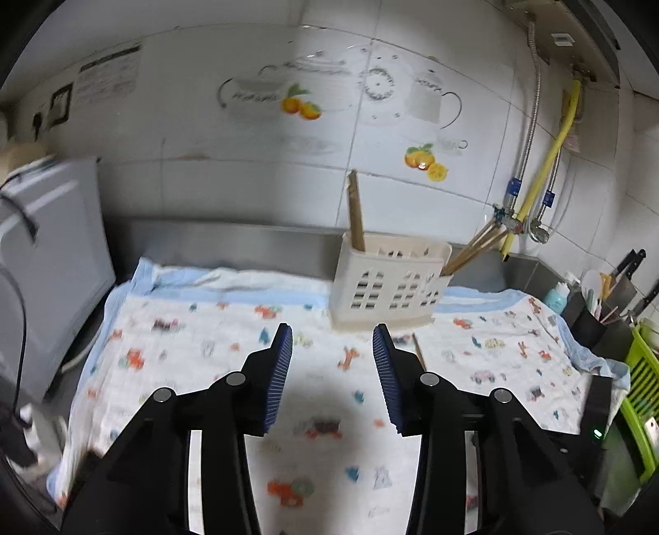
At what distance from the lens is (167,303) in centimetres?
35.6

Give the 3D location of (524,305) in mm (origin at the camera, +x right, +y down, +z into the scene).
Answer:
(508, 104, 525)

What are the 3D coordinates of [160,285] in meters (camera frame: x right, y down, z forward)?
(-0.310, 0.034, 0.383)

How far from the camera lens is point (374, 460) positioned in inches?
8.49

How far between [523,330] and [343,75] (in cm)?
64.3

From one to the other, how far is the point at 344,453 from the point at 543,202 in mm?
685

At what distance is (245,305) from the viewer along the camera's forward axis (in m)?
0.399

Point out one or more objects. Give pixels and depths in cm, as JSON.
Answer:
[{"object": "white tiled wall", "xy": [254, 181], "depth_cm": 39.6}]

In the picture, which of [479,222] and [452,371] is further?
[479,222]

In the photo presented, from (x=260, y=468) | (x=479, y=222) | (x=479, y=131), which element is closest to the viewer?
(x=260, y=468)

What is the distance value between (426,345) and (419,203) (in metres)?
0.266

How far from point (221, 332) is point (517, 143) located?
70.5 cm

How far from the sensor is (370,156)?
1.326 ft

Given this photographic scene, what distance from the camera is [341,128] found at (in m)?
0.372

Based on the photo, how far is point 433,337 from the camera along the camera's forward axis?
0.411 m

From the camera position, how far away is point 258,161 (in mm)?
380

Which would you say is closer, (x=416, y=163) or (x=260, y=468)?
(x=260, y=468)

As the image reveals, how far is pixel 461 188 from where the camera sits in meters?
0.460
